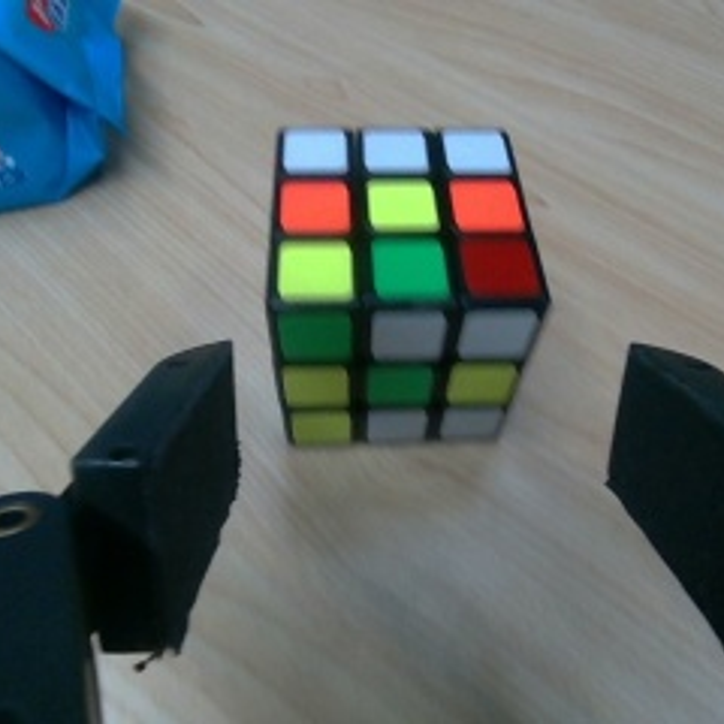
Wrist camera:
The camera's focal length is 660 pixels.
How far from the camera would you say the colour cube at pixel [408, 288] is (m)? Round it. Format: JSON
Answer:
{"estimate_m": 0.13}
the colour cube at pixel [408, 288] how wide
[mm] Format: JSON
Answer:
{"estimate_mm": 53}
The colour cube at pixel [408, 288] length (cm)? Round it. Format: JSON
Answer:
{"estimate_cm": 8}
